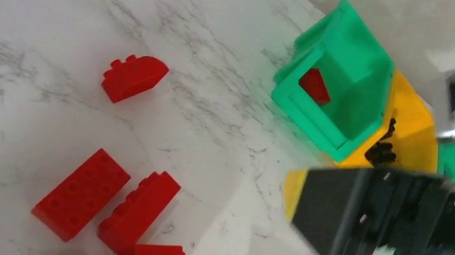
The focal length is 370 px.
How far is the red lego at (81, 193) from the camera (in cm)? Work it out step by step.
Real size: about 6.4 cm
Edges: (49, 226), (114, 161)
Size in pixels = sqrt((114 - 49)^2 + (226 - 161)^2) = 92 px
Depth = focal length * real size / size in pixels = 370 * 6.4 / 92 = 25.7 cm
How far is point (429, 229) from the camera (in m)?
0.184
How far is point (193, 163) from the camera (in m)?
0.347
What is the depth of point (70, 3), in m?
0.317
